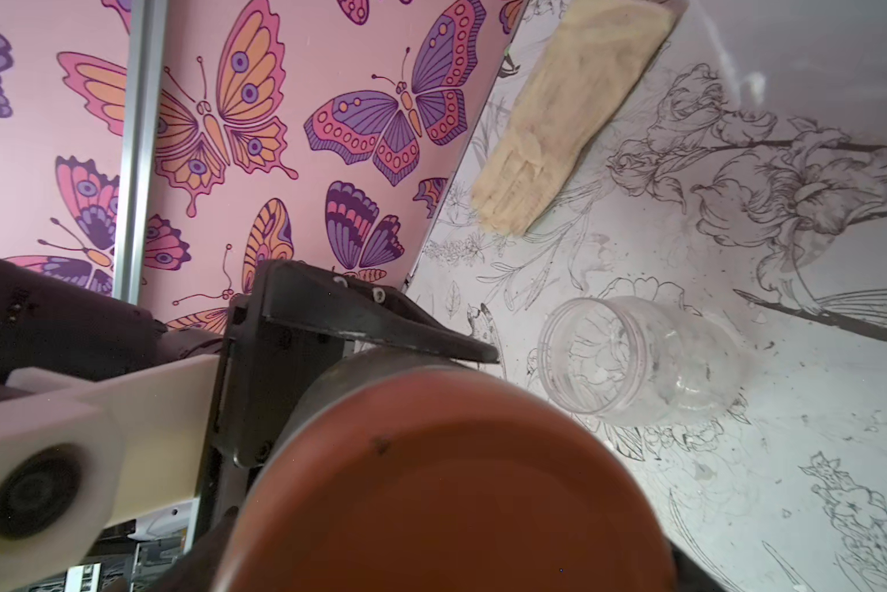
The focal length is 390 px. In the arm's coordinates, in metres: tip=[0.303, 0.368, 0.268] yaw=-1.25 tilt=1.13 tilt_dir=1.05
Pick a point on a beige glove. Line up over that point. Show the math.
Beige glove: at (610, 32)
Spot straight below the gripper: (780, 480)
Offset right in the picture ≈ -0.053 m
Offset up in the picture ≈ 0.368 m
Picture right, in the arm's axes = (cos(yaw), sin(yaw)) = (cos(-1.25), sin(-1.25)) = (0.315, -0.949)
Picture up, in the arm's axes = (-sin(yaw), cos(yaw)) = (0.949, 0.315)
Move = offset right × picture right + offset up × picture up = -0.053 × (0.315, -0.949) + 0.368 × (0.949, 0.315) = (0.333, 0.166) m
New position = tip + move = (0.303, 0.368) + (0.333, 0.166) = (0.636, 0.534) m
Length of the move = √(0.333² + 0.166²) = 0.372 m
Lined up already (within 0.02 m)? 0.372 ≥ 0.02, so no
